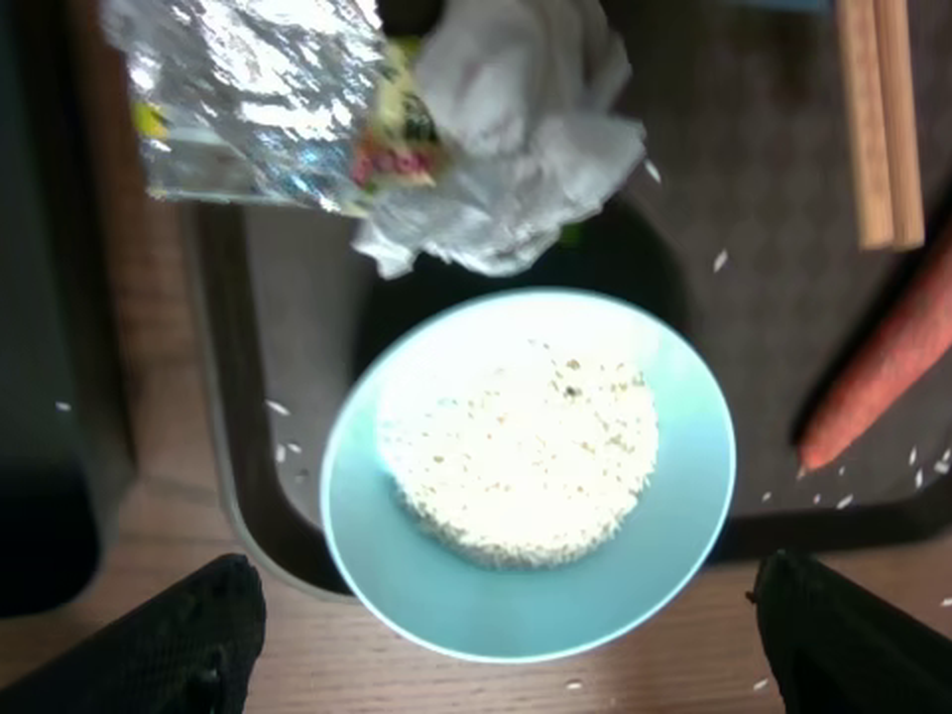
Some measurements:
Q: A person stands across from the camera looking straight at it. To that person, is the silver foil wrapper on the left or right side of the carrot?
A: right
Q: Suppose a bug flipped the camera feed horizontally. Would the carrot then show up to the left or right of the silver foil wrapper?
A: left
